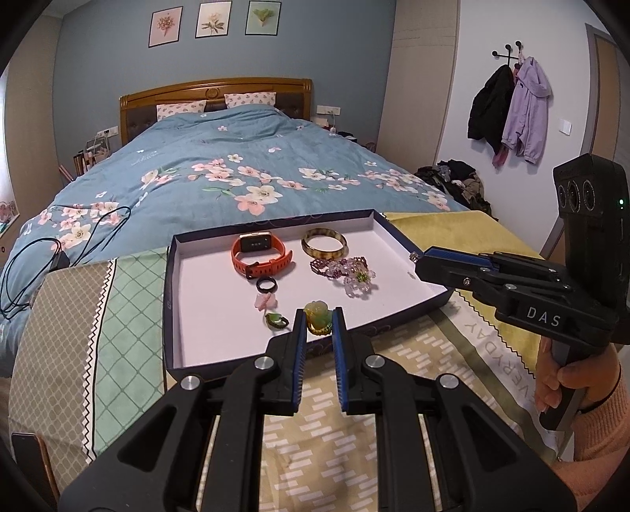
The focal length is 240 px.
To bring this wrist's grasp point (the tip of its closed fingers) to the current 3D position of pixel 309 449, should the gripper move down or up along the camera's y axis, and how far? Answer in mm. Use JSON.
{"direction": "down", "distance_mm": 106}

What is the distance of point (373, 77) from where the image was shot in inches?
80.80

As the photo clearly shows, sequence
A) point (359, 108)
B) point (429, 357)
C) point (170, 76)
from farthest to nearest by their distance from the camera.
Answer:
1. point (359, 108)
2. point (170, 76)
3. point (429, 357)

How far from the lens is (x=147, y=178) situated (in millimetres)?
658

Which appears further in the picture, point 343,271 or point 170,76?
point 170,76

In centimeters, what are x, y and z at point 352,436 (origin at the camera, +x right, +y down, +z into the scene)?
(2.6, 13.8, 14.4)

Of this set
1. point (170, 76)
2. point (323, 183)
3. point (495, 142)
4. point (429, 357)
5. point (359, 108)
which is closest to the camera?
point (429, 357)

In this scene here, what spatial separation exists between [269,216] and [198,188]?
212mm

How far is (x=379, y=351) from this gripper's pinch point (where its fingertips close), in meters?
0.11

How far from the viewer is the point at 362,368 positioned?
7.8 cm

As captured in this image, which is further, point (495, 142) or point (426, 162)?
point (426, 162)

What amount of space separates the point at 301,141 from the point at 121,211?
987 mm

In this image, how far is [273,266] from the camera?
10.55 inches

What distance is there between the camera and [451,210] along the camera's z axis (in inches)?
28.65

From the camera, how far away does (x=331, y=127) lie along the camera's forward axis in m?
2.25

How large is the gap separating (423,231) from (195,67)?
229.7 cm

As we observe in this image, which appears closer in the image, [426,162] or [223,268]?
[223,268]

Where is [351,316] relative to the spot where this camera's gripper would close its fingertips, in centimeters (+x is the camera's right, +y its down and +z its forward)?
(3.4, 2.9, 11.1)

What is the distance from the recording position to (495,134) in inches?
43.78

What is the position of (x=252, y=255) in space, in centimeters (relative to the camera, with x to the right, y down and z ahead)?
(-8.3, 0.1, 30.0)

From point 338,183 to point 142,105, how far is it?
78.57 inches

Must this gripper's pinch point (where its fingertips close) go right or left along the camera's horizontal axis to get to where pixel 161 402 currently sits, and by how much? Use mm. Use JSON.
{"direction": "left", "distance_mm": 48}

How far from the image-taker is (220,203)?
504mm

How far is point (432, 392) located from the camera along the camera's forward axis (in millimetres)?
67

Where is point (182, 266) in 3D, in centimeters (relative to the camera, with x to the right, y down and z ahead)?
(-16.7, 1.6, 26.8)

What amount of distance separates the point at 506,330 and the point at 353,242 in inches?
9.95

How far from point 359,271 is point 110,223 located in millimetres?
695
